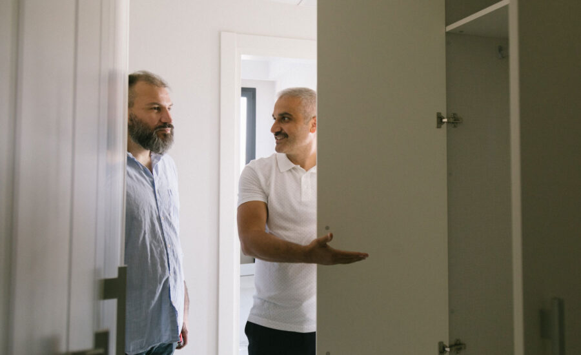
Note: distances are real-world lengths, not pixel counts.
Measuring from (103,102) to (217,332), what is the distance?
5.95 ft

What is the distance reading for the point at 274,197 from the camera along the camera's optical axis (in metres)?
1.43

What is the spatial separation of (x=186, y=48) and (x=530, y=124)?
173cm

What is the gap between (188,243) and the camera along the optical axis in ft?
7.00

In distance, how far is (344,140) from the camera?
3.94 feet

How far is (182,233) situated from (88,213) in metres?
1.69

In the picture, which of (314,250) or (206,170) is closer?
(314,250)

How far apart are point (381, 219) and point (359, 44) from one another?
1.73 ft

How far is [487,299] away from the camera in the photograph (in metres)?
1.36

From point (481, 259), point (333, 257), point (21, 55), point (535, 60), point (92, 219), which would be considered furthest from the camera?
point (481, 259)

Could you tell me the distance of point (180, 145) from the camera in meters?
2.14

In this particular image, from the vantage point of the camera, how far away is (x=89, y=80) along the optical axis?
18.3 inches

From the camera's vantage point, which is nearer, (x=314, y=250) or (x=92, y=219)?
(x=92, y=219)

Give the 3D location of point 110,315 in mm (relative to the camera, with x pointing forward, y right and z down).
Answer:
(696, -307, 235)

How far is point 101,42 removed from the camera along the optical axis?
569mm

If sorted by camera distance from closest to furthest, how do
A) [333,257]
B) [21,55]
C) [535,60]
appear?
[21,55], [535,60], [333,257]

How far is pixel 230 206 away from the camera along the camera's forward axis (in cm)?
219

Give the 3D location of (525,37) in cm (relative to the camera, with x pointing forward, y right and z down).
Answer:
(93, 54, -32)

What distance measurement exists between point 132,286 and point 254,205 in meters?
0.46

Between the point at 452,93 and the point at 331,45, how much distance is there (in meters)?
0.45

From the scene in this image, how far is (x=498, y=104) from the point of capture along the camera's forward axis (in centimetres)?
139

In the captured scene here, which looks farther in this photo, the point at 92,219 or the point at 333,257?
the point at 333,257

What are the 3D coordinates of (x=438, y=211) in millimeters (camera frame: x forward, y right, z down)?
(1312, 477, 109)
